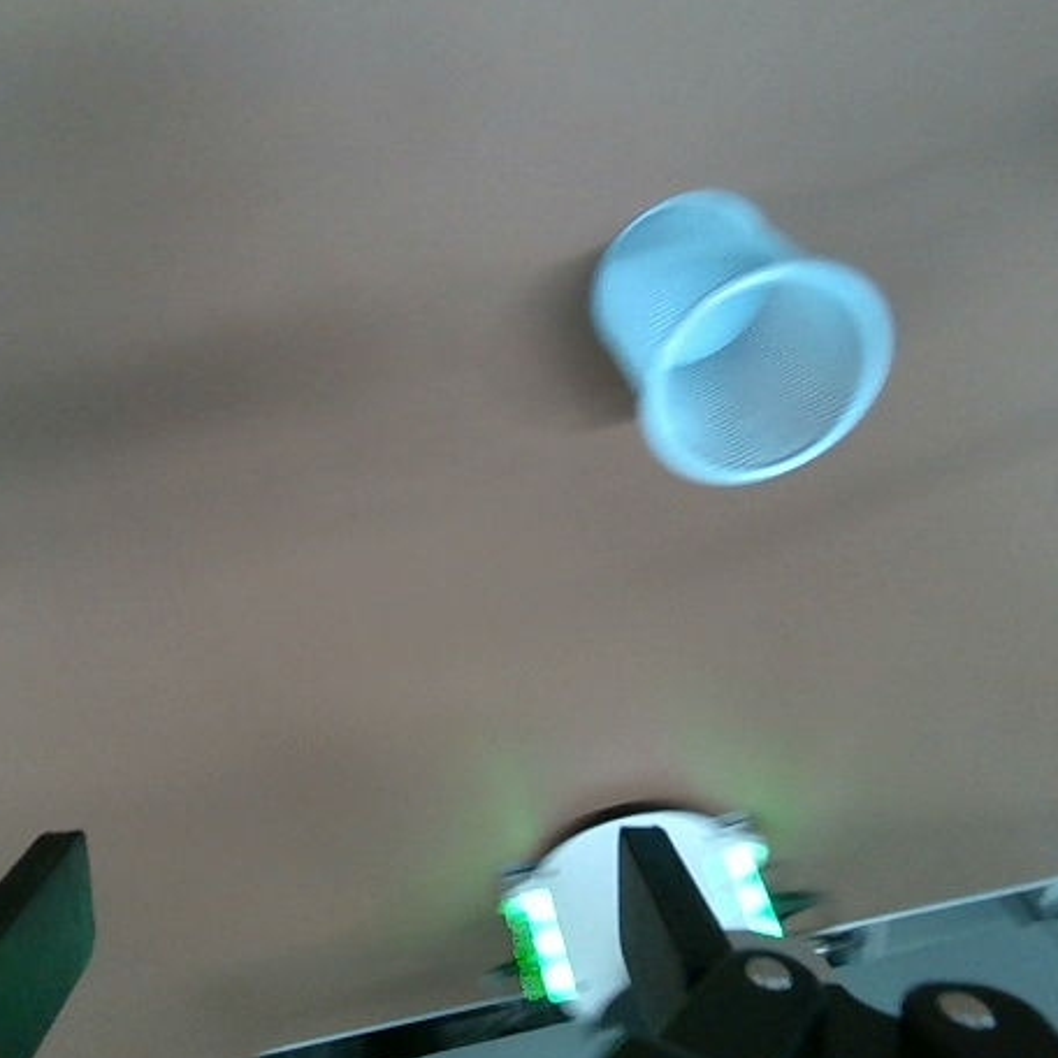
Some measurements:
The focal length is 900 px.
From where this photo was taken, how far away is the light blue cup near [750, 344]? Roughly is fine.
Roughly 41 cm.
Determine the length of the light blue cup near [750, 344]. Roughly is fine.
Roughly 12 cm.
